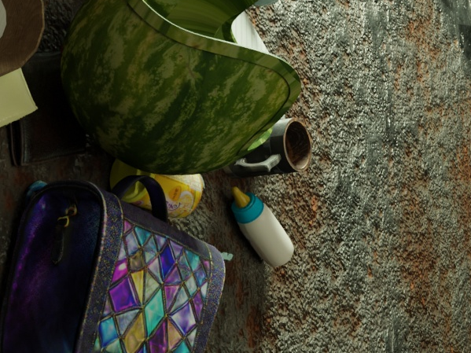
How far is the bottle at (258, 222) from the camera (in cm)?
102.3
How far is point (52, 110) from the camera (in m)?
0.771
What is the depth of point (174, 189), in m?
0.836
